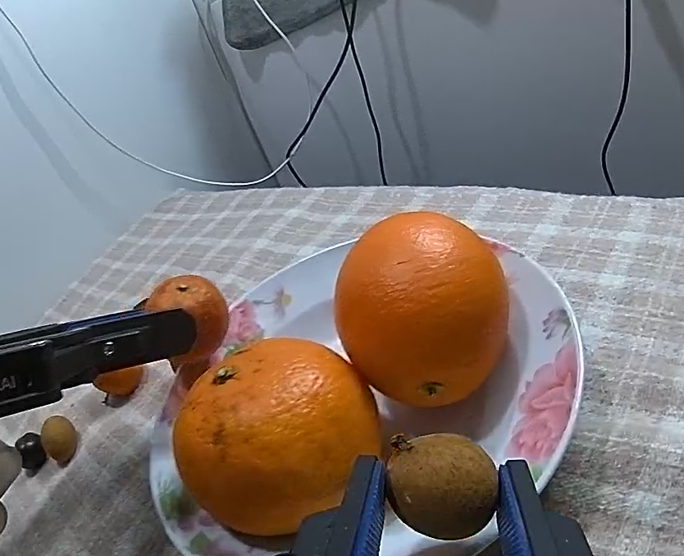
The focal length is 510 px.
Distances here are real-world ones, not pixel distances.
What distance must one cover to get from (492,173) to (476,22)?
16.3 centimetres

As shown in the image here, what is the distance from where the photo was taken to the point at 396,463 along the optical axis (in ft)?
0.370

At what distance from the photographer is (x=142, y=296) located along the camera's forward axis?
39.8cm

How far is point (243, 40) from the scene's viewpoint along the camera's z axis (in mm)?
560

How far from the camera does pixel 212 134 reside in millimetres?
639

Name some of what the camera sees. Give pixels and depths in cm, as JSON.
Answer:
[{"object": "small brown fruit", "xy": [441, 485], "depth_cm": 10.3}]

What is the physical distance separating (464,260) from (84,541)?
0.752 feet

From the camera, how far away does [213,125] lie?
2.095 ft

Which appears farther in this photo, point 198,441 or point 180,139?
point 180,139

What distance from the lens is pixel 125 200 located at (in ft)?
1.825

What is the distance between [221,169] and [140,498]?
50.9cm

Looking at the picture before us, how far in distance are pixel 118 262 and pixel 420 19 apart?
1.230ft

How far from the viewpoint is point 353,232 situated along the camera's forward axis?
0.342 metres

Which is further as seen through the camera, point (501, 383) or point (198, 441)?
point (501, 383)

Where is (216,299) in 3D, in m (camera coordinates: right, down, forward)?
(-0.054, 0.008, 0.213)

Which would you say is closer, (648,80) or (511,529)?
(511,529)

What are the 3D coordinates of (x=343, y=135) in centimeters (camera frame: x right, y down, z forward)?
(-0.3, -17.2, 59.3)

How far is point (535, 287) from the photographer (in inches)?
7.38
